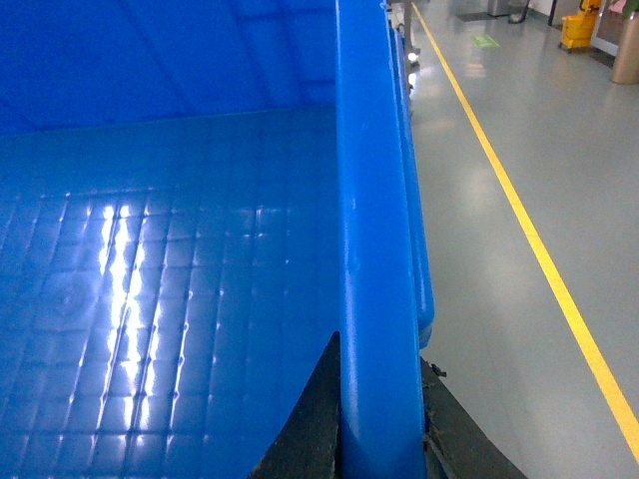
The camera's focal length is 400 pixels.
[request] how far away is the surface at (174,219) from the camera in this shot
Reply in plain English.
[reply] 28.5 cm from the camera.
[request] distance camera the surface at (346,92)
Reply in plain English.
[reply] Depth: 10.6 cm.
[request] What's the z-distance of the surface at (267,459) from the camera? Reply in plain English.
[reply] Somewhere near 6.5 cm.
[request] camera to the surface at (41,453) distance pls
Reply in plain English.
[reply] The depth is 24.6 cm.
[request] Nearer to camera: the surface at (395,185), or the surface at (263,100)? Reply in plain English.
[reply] The surface at (395,185) is closest.
